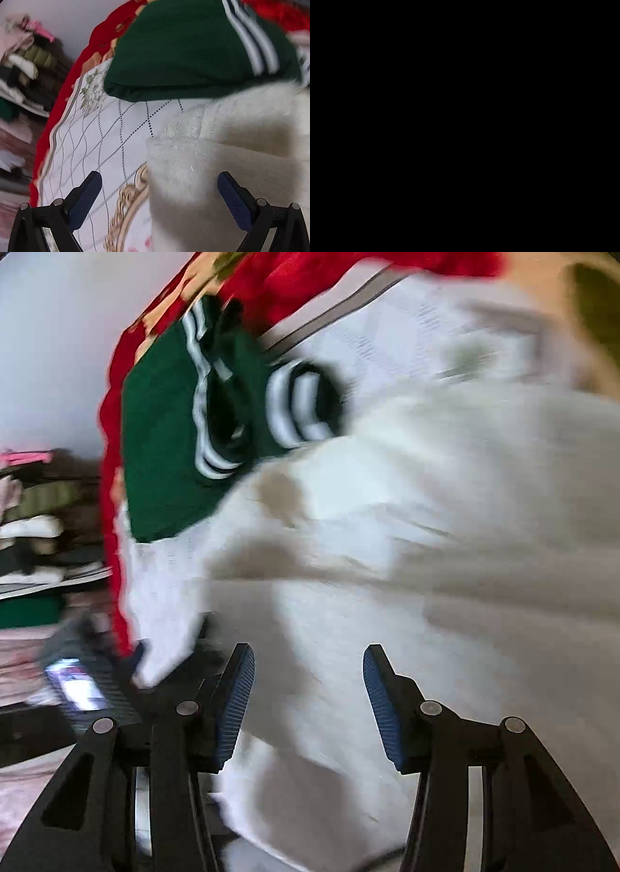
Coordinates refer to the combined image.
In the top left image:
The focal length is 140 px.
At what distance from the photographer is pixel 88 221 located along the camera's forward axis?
0.21 metres

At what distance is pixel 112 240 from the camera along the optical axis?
0.17 meters

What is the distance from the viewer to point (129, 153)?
0.746 feet

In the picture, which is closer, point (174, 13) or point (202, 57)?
point (202, 57)

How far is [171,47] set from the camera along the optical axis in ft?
0.64

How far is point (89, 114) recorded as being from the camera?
1.061 feet

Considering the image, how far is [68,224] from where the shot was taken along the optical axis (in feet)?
0.17

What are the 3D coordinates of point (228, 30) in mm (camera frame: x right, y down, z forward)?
(111, -148, 157)

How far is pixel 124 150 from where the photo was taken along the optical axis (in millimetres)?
233

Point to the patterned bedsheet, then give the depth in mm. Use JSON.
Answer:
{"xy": [102, 140], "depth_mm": 266}

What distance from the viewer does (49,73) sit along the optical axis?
1.29m

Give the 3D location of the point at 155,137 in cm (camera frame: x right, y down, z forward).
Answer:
(0.0, 1.6, 20.5)

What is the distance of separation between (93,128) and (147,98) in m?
0.15

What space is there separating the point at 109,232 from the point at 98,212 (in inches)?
1.70

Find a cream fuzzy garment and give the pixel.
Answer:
[238, 158]

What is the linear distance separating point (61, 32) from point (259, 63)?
5.064 ft

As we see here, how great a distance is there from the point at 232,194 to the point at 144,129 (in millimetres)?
175

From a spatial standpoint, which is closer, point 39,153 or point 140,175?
point 140,175

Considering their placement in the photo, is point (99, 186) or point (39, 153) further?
point (39, 153)
